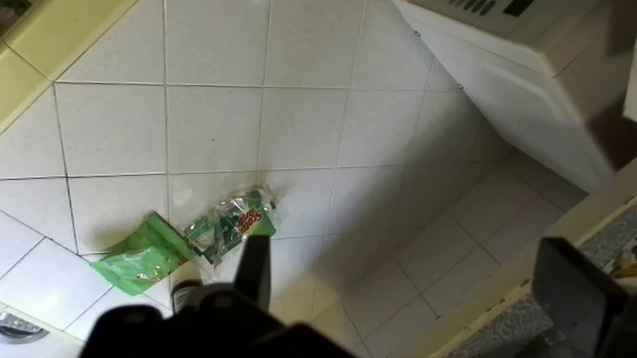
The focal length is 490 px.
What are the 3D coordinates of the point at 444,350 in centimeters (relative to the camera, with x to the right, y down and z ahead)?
(8.1, 11.0, 31.4)

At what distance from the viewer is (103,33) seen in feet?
1.608

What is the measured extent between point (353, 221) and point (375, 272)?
0.384 ft

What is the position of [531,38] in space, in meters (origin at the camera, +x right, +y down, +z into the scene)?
(0.156, -0.103, 0.371)

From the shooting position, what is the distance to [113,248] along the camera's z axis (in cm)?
60.4

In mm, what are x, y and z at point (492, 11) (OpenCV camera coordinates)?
(144, -138, 418)

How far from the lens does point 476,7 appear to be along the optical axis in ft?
1.431

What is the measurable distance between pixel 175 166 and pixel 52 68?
0.163 m

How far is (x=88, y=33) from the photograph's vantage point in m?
0.483

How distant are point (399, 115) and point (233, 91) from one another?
22.5 cm

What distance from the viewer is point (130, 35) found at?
500 mm

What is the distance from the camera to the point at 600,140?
42.1 cm

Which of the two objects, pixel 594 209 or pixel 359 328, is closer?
pixel 594 209

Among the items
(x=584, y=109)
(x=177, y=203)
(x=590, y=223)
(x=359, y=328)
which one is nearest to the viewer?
(x=590, y=223)

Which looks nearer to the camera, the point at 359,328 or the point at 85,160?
the point at 85,160

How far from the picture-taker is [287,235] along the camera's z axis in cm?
68.9

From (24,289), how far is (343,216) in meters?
0.420

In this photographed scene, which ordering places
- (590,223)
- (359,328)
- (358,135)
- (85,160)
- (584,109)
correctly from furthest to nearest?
(359,328) → (358,135) → (85,160) → (584,109) → (590,223)

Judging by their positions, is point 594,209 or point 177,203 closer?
point 594,209

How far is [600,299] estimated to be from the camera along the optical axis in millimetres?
126

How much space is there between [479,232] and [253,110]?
37.1 cm

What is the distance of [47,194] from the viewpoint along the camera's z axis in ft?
1.789

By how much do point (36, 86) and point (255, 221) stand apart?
0.287m
